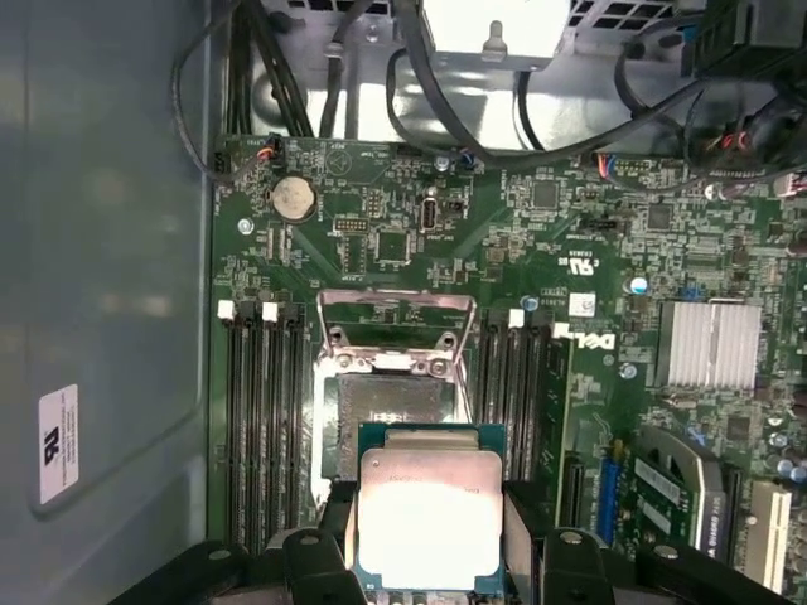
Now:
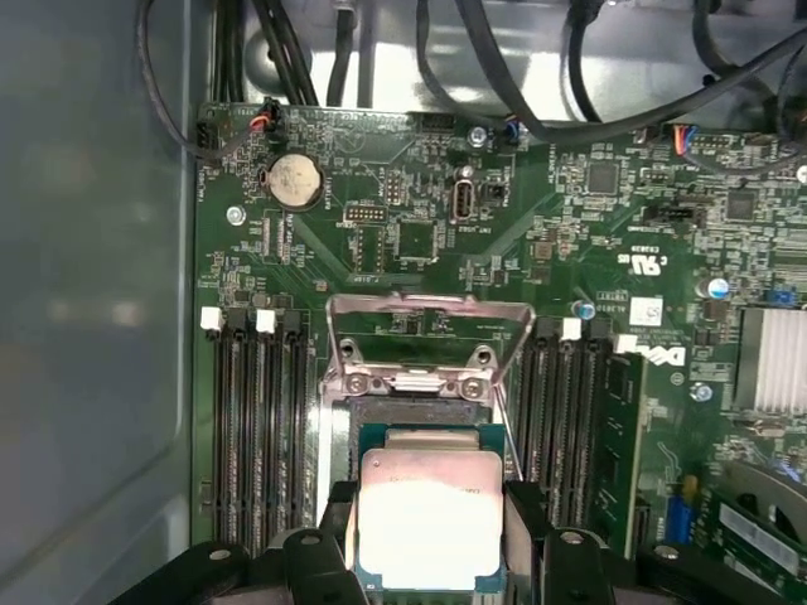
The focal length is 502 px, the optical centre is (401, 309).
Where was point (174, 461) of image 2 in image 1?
[195, 426]
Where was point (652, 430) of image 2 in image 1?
[588, 403]
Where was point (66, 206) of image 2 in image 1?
[126, 224]
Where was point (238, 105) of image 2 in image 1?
[248, 136]
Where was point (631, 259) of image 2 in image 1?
[569, 261]
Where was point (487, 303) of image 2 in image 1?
[450, 297]
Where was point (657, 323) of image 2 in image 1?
[591, 314]
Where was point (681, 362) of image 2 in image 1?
[611, 346]
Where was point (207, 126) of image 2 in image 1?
[222, 155]
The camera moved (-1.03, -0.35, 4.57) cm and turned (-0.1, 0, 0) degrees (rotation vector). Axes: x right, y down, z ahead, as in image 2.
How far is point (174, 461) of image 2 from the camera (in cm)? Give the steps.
In image 1: (195, 426)
Lens distortion: small
Without the rotation = (195, 426) rotated by (0.1, 0, 0) degrees = (195, 425)
Parallax in y = 425 - 461 = -36 px
Pixels from centre = 425 - 309 = 116 px
Depth = (focal length * move down - pixels from centre * move ahead) / parallax = (502 * (-0.35) - 116 * 4.57) / (-36) = (-175.7 - 530.12) / (-36) = -705.82 / (-36) = 19.6 cm
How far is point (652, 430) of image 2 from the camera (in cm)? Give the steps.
In image 1: (588, 403)
Lens distortion: small
Without the rotation = (588, 403) rotated by (0.1, 0, 0) degrees = (588, 402)
Parallax in x = 588 - 652 = -64 px
Pixels from centre = 588 - 401 = 187 px
Depth = (focal length * move right - pixels from centre * move ahead) / parallax = (502 * (-1.03) - 187 * 4.57) / (-64) = (-517.06 - 854.59) / (-64) = -1371.65 / (-64) = 21.4 cm
